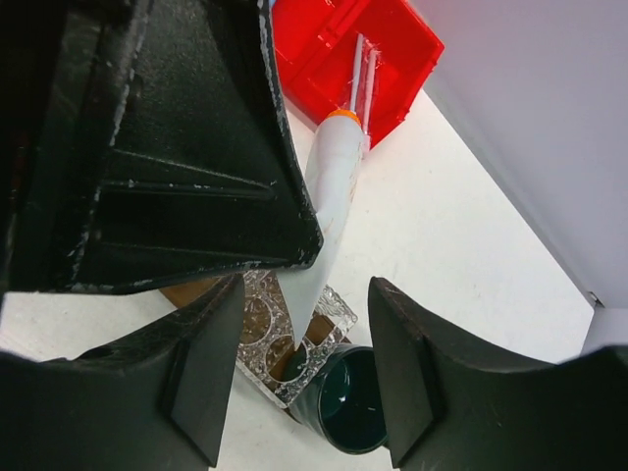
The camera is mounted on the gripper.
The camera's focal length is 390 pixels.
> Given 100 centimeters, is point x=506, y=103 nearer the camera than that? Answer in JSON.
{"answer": true}
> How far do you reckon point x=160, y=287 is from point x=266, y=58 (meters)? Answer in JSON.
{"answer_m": 0.056}
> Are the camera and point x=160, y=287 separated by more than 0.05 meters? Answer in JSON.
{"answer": true}
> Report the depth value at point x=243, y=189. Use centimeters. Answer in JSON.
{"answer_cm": 9.8}
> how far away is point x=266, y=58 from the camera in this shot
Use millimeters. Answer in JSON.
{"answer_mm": 77}
